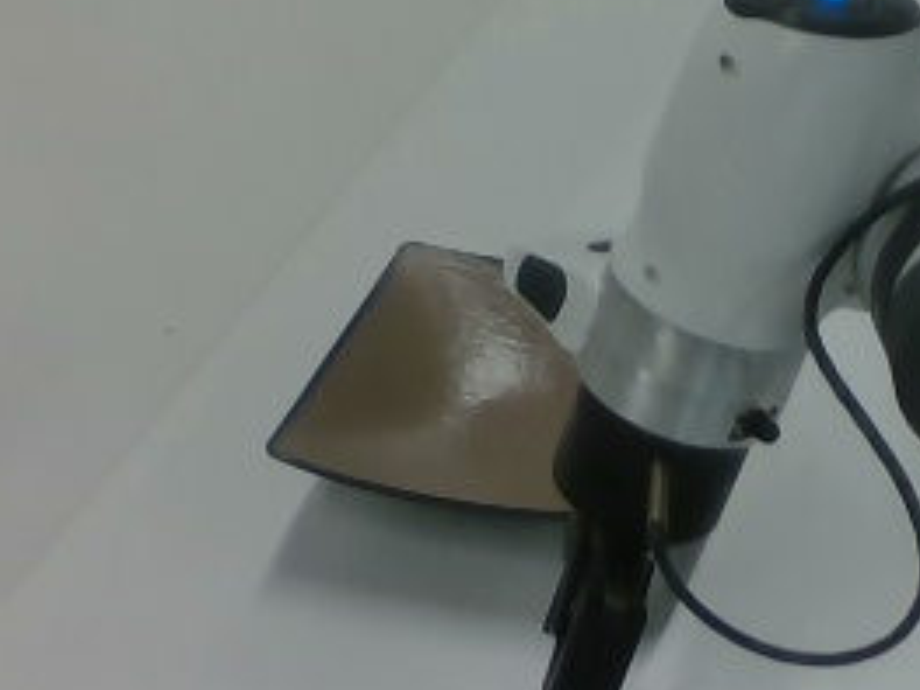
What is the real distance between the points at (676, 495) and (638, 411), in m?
0.044
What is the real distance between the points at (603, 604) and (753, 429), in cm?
9.1
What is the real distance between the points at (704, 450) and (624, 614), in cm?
7.3
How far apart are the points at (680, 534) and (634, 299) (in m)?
0.106
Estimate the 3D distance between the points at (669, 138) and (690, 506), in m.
0.154
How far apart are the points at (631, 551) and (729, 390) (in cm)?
8.7
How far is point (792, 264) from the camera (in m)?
0.785
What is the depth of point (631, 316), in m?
0.811
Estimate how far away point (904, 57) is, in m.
0.757
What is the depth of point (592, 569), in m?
0.863
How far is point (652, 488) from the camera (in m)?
0.841
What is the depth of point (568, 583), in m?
0.881
